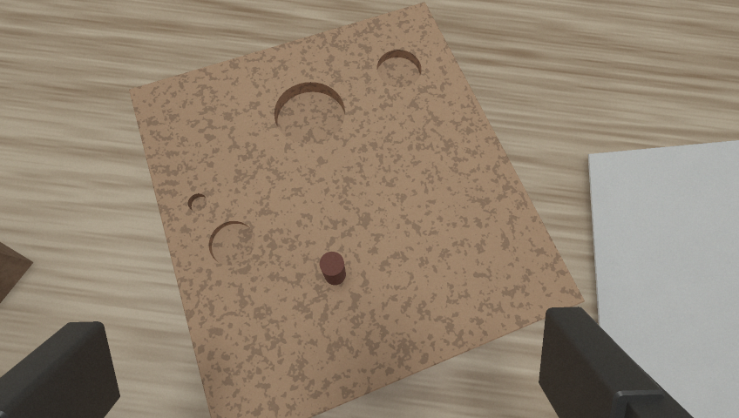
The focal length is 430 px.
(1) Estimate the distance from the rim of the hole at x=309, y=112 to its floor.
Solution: 0.8 centimetres
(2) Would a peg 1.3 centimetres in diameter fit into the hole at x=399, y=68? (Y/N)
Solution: Y
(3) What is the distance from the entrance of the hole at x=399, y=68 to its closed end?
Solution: 0.6 centimetres
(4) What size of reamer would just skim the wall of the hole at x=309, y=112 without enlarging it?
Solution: 3.4 centimetres
